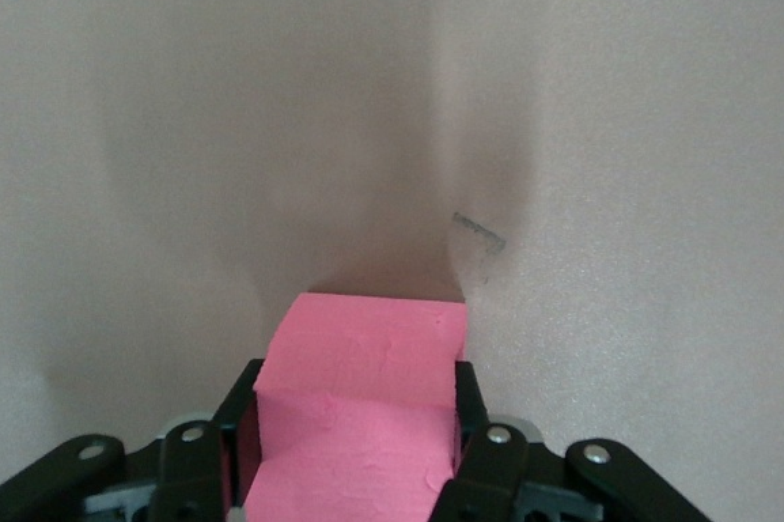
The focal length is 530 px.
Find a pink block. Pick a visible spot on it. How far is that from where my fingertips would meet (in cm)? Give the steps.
Where the fingertips would meet: pixel (359, 407), depth ≈ 16.4 cm
Pink block: pixel (356, 379), depth ≈ 13.6 cm
Forward = object depth − fingertip depth = 13.6 − 16.4 = -2.8 cm
Right of the fingertips ≈ 0.1 cm
Down from the fingertips ≈ -1.8 cm
Distance = √(forward² + right² + down²) = √((-2.8)² + 0.1² + (-1.8)²) = 3.3 cm
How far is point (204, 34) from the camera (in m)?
0.173
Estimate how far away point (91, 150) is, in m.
0.188
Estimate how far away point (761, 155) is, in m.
0.158
